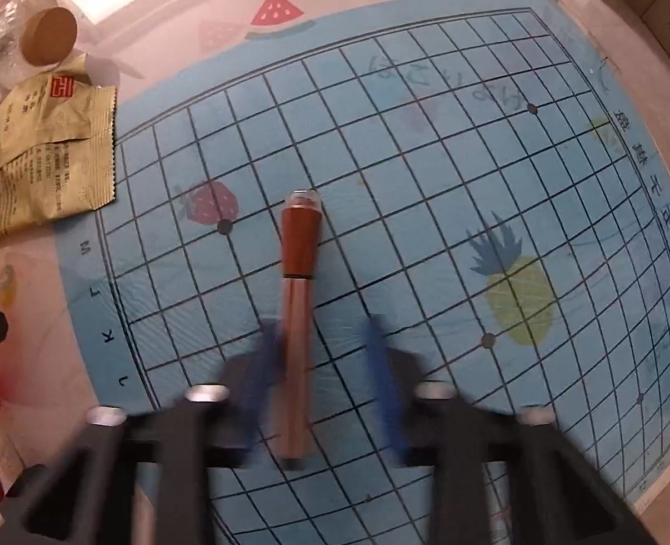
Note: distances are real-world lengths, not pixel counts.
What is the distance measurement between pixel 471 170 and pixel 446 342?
2.67 inches

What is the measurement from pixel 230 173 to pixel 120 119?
0.072 metres

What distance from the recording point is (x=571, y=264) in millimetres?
121

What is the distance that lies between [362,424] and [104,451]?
0.087 m

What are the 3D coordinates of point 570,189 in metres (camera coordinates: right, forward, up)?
(0.107, 0.123, 0.035)

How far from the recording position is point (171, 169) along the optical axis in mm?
126

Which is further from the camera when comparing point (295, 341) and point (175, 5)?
point (175, 5)

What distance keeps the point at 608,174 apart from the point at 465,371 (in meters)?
0.121

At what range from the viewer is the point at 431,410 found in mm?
74

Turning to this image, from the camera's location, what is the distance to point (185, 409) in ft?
0.247

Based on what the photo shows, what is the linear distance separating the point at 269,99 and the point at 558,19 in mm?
191

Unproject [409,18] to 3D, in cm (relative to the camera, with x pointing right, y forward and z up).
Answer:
(3.9, 13.2, 12.6)

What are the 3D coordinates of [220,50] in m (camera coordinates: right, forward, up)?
(-0.055, 0.131, 0.106)

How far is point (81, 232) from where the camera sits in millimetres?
124

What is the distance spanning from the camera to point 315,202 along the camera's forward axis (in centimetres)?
11.8

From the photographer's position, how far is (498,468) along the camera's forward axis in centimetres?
11.9

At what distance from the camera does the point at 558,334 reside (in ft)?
0.388

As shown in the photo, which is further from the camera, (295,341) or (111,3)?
(111,3)

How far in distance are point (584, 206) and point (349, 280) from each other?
0.114 metres

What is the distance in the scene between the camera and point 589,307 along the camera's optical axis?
119 millimetres
